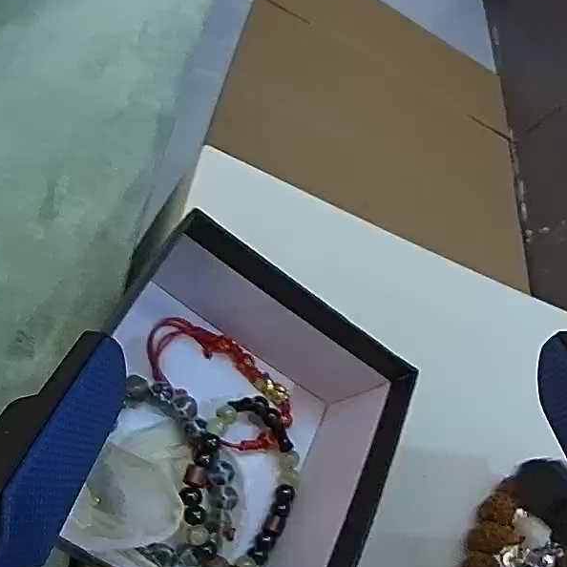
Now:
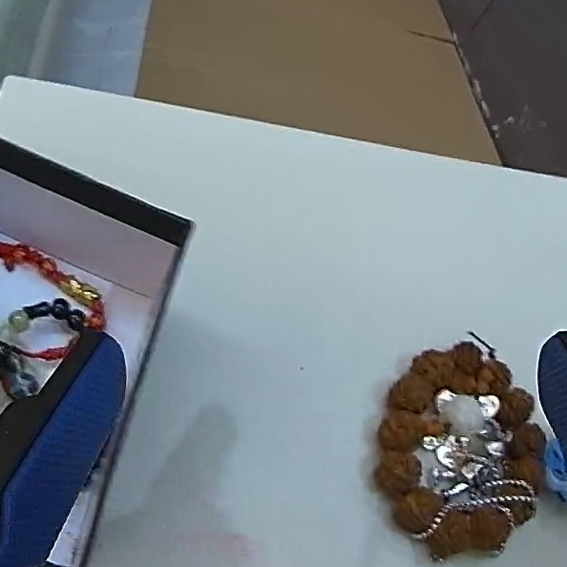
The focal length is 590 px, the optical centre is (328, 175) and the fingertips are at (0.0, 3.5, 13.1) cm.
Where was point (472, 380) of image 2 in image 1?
[543, 506]
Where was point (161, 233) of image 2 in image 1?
[379, 367]
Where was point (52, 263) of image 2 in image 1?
[251, 360]
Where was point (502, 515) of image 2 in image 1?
out of view
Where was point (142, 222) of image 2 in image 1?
[359, 350]
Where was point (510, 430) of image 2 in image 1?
[560, 547]
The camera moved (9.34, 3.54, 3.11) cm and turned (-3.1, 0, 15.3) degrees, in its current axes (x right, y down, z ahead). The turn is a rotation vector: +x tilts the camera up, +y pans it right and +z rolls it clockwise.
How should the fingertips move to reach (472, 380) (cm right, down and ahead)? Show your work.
In image 1: (543, 506)
Lens distortion: too large to triangulate
Depth by eye ≈ 23.9 cm
Right of the camera ≈ 6.2 cm
Down from the camera ≈ 8.9 cm
From the fingertips = (right, down, depth) - fingertips = (6.2, 8.9, 23.9) - (0.0, 3.5, 13.1) = (6.2, 5.4, 10.8) cm
Would closing now pinch that exact spot? no
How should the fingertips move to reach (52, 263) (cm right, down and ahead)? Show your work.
In image 1: (251, 360)
Lens distortion: too large to triangulate
Depth by eye ≈ 20.6 cm
Right of the camera ≈ -10.6 cm
Down from the camera ≈ 3.4 cm
From the fingertips = (right, down, depth) - fingertips = (-10.6, 3.4, 20.6) - (0.0, 3.5, 13.1) = (-10.6, -0.1, 7.5) cm
Would closing now pinch that exact spot? no
